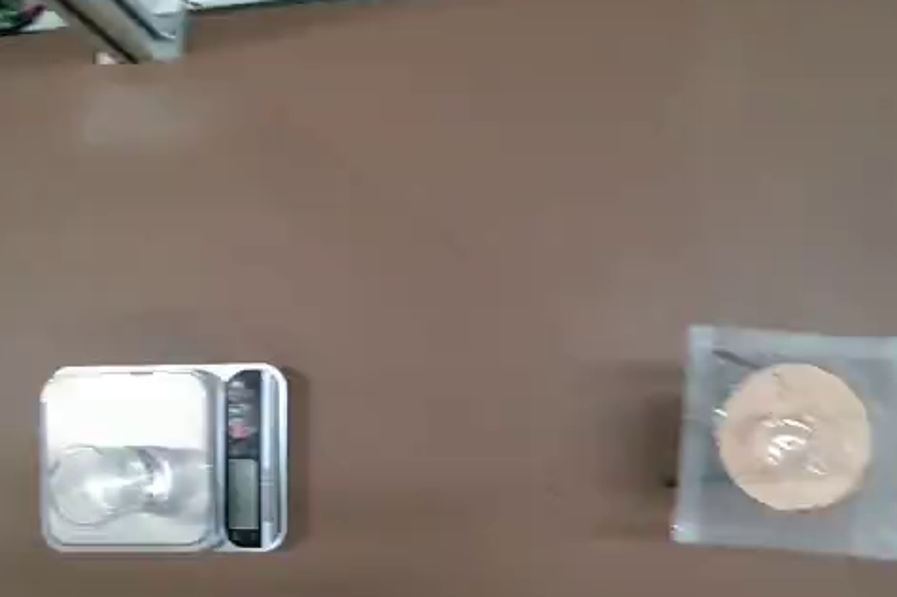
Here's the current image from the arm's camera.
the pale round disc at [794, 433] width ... 8.4 centimeters
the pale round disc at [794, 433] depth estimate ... 40.8 centimeters
